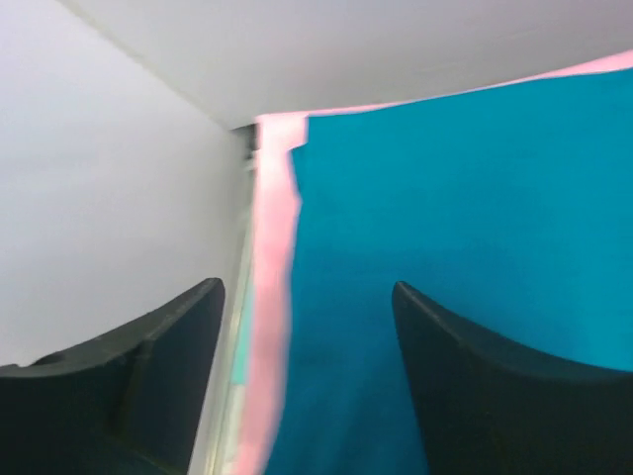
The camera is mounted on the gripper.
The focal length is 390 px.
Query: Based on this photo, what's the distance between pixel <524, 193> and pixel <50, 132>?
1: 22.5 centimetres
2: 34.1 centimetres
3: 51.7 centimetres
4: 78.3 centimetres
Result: 1
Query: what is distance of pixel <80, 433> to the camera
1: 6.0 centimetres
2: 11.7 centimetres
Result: 1
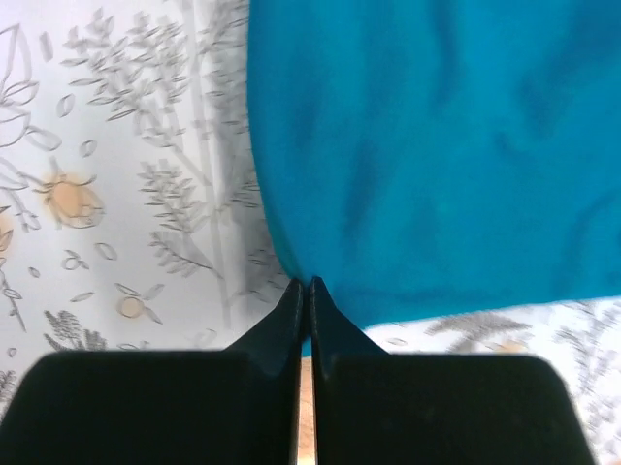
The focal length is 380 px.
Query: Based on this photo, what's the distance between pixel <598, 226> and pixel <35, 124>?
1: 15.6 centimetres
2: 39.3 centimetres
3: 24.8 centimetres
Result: 3
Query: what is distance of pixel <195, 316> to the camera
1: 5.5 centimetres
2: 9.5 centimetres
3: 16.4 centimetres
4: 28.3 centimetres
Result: 3
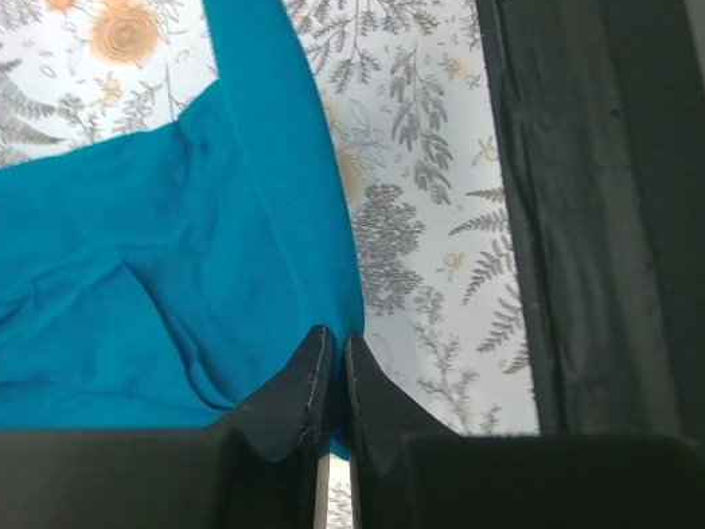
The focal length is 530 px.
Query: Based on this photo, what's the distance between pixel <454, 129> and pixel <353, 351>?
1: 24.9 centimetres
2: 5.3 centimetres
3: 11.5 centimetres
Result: 1
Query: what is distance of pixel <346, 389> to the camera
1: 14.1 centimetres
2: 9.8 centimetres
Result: 2
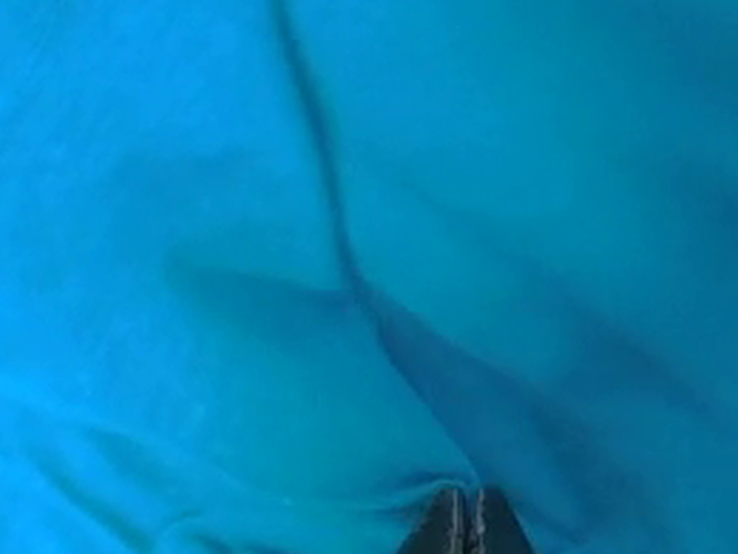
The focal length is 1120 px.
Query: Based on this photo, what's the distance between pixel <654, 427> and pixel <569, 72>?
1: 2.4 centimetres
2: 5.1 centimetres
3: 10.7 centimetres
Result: 2
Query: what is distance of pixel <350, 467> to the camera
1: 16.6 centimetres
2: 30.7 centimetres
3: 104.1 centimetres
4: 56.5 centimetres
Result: 1
